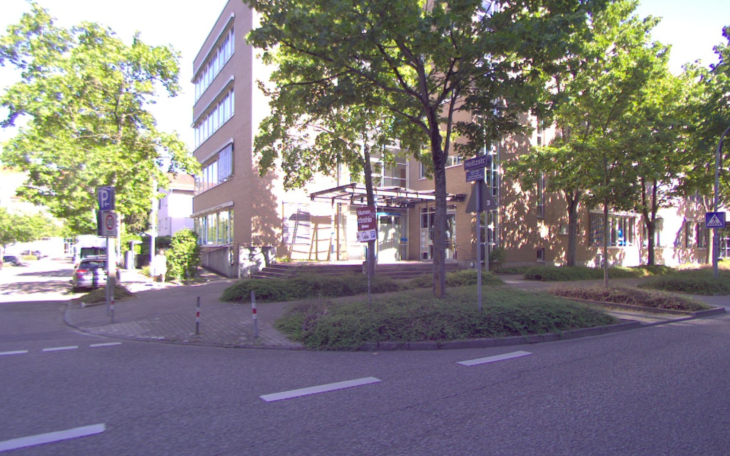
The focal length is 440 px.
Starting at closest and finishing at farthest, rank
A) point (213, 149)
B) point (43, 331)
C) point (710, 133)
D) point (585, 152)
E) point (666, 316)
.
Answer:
1. point (43, 331)
2. point (666, 316)
3. point (585, 152)
4. point (710, 133)
5. point (213, 149)

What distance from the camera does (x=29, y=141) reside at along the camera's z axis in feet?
45.3

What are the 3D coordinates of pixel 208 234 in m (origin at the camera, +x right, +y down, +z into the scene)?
(-11.44, 0.45, 31.95)

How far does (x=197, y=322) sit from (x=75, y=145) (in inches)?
383

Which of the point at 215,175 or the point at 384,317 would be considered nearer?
the point at 384,317

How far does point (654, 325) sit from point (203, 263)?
23.0 meters

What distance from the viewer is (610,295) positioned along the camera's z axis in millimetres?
12751

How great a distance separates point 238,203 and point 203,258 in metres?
3.75

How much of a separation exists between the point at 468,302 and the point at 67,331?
27.7 ft

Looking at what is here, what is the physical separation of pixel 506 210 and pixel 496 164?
2640 mm

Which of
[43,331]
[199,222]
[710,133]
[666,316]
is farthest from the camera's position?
[199,222]

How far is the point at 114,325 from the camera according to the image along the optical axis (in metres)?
9.66

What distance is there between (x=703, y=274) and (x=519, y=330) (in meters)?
13.0

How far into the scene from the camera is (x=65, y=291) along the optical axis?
18.3m

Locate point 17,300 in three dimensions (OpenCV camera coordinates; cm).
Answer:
(-1168, 235, 1462)

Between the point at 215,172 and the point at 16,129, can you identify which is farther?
the point at 215,172

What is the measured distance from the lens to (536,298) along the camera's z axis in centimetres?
885

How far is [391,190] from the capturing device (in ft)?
70.4

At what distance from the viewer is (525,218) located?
26.0 m

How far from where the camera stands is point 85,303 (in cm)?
1331

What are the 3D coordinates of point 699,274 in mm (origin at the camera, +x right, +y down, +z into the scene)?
(12678, 1703, 16438)

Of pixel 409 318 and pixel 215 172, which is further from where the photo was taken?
pixel 215 172

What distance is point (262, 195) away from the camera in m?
24.0
